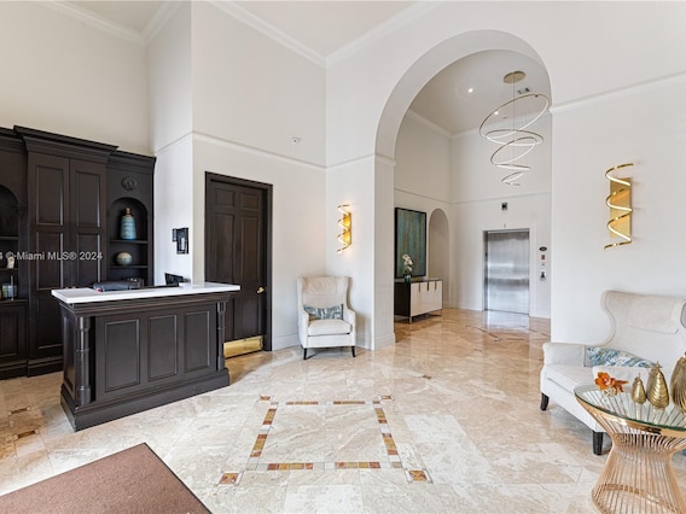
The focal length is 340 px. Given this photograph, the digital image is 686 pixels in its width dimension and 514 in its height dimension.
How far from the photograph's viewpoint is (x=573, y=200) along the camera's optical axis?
3553mm

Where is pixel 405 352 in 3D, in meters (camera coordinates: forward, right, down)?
(5.12, 0.93, 1.45)

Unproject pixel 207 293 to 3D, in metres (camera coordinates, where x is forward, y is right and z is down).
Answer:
(3.56, -1.45, 0.39)

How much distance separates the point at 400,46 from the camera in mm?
4961

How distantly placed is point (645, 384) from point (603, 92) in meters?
2.69

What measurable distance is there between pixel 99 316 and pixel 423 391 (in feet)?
10.6

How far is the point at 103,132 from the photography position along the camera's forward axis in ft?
16.6

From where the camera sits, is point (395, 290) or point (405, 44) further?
point (395, 290)

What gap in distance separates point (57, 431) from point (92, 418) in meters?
0.27

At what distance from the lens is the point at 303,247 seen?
222 inches

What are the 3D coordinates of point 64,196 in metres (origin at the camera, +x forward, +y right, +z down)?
(4.26, -3.60, -0.79)

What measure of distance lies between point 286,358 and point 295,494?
2.78m

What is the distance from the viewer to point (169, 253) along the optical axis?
4821 mm

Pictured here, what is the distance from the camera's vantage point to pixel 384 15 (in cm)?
488

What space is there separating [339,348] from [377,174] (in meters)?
2.82

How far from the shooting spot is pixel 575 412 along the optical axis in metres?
2.73

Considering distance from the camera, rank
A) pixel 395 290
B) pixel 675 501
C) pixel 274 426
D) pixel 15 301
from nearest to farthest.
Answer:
1. pixel 675 501
2. pixel 274 426
3. pixel 15 301
4. pixel 395 290

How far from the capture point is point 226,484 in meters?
2.14

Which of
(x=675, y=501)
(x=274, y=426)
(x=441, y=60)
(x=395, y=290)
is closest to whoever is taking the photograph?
(x=675, y=501)

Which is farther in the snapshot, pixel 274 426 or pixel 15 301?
pixel 15 301

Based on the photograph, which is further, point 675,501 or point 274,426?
point 274,426

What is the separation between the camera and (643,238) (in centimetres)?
316

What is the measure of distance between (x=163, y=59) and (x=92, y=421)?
488cm
